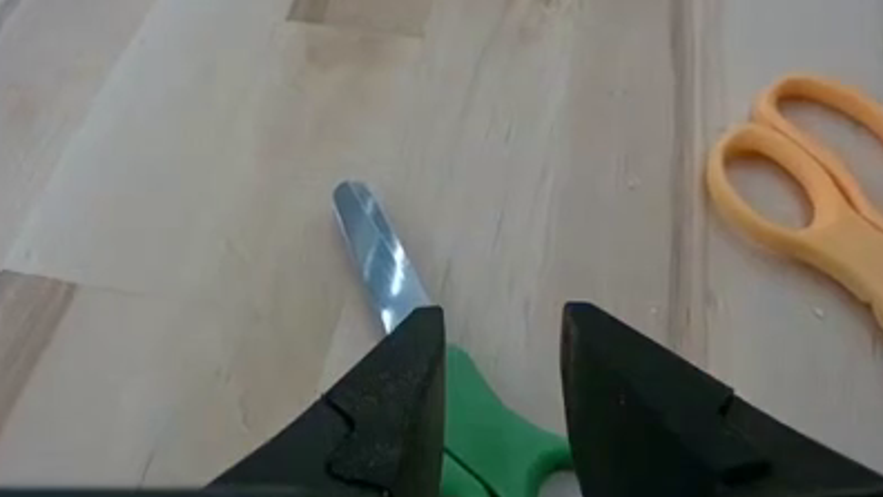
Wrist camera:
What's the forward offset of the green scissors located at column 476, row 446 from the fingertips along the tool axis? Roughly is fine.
26 millimeters
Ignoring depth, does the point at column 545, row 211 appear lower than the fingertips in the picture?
No
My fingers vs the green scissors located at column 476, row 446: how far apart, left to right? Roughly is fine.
Left 2 millimeters
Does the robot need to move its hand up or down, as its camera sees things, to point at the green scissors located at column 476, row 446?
Down
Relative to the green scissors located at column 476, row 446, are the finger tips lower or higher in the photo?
Higher
